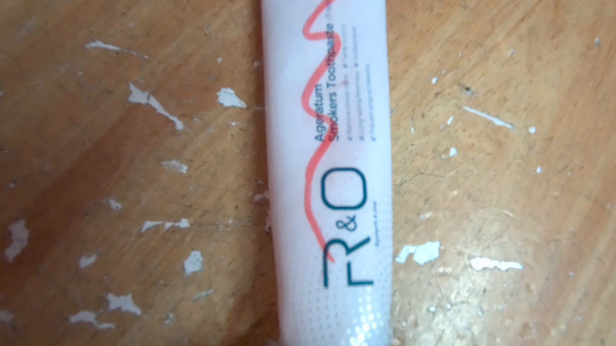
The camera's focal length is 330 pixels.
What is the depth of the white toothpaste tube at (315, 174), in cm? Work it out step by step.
Physical size: about 3.4 cm
Edges: (270, 177), (390, 170)
Size in pixels = sqrt((390 - 270)^2 + (177 - 170)^2) = 120 px
Distance = focal length * physical size / size in pixels = 330 * 3.4 / 120 = 9.3 cm
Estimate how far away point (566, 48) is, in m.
0.136
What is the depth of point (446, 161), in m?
0.119
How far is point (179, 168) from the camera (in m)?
0.104
